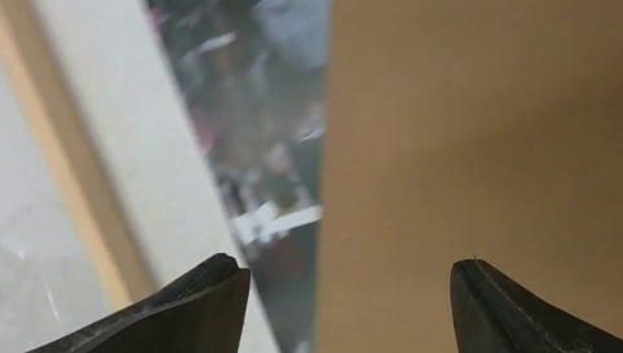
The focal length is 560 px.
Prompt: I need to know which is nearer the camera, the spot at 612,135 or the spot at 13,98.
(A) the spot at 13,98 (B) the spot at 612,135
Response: B

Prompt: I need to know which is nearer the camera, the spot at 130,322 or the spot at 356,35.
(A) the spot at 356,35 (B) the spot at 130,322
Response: B

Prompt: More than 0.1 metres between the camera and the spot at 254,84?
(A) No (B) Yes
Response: B

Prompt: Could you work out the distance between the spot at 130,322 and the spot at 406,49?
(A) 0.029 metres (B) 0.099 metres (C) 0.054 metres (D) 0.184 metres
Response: D

